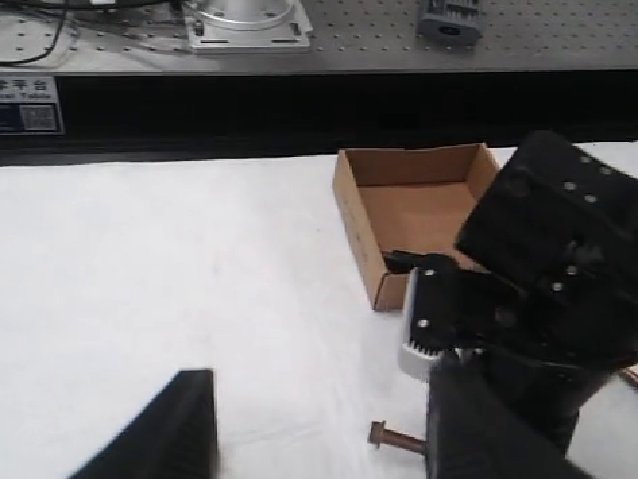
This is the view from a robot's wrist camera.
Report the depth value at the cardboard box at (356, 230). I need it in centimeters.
58.2 cm.

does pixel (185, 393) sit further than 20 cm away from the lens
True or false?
False.

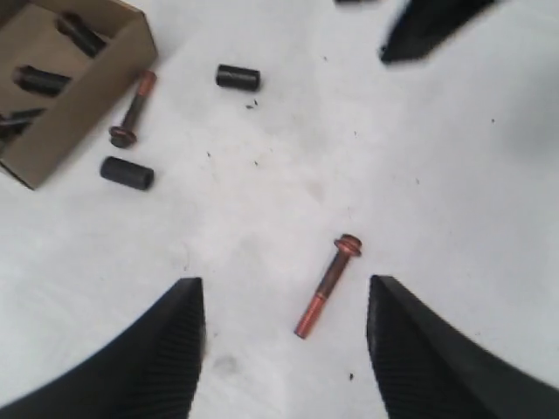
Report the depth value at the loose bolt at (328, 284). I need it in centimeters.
27.9 cm.

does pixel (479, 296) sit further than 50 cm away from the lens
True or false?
False.

